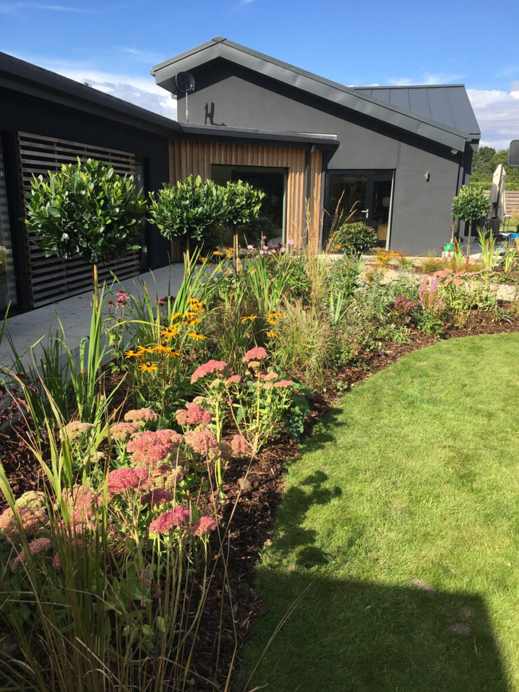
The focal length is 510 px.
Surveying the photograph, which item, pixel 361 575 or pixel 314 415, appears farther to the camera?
pixel 314 415

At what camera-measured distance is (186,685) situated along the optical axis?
65.8 inches

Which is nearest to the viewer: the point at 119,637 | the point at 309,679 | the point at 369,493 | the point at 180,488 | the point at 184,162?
the point at 119,637

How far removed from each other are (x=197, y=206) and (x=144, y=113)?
11.2ft

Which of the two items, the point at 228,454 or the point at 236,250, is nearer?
the point at 228,454

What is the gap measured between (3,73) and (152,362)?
4.04 m

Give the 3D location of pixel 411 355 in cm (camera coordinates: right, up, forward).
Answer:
(161, -10, 536)

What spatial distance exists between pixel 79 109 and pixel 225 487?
244 inches

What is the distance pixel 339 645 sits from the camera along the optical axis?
6.41 feet

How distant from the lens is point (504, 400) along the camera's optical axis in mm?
4312

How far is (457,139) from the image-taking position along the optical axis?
12.0 meters

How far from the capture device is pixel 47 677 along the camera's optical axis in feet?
4.96

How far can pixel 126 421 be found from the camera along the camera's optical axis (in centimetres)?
281

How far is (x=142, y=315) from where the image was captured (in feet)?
11.9

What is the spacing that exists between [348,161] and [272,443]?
36.9 feet

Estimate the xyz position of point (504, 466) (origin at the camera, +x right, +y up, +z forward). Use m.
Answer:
(1.58, -0.78, 3.26)

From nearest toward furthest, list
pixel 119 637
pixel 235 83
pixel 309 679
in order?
pixel 119 637, pixel 309 679, pixel 235 83

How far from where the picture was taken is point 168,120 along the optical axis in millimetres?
9570

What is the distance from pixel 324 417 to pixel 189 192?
3.57 metres

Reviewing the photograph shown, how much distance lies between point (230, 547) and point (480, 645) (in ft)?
3.62

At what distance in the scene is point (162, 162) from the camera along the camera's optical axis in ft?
34.1

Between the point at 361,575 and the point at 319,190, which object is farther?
the point at 319,190

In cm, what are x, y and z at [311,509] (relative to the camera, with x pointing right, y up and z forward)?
(29, -89, 278)
